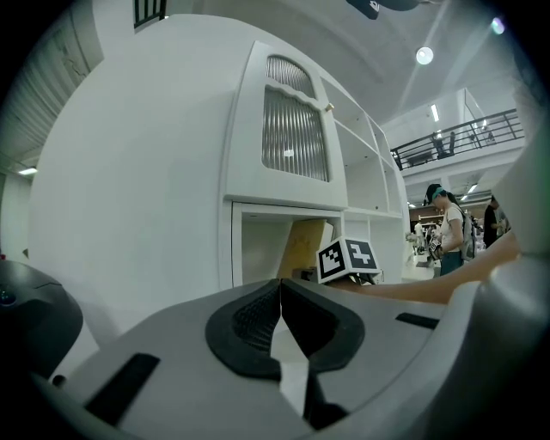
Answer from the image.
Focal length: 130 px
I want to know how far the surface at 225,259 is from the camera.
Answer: Roughly 0.19 metres.
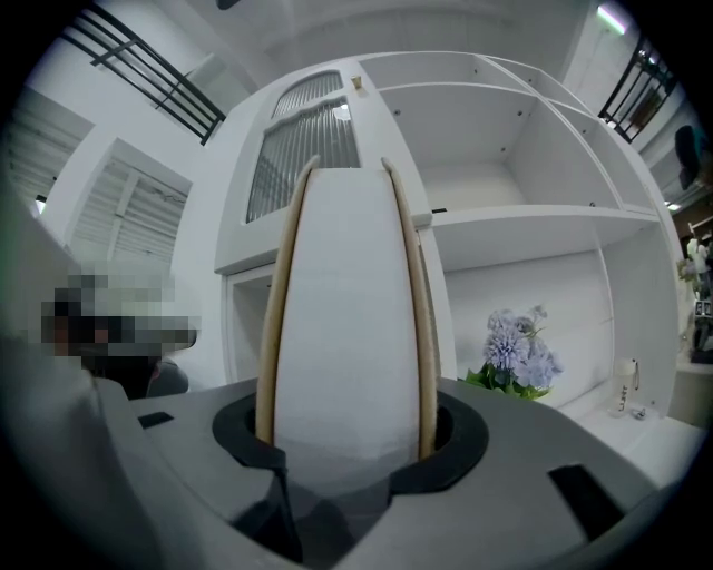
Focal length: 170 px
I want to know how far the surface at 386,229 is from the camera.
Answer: Roughly 0.08 metres.
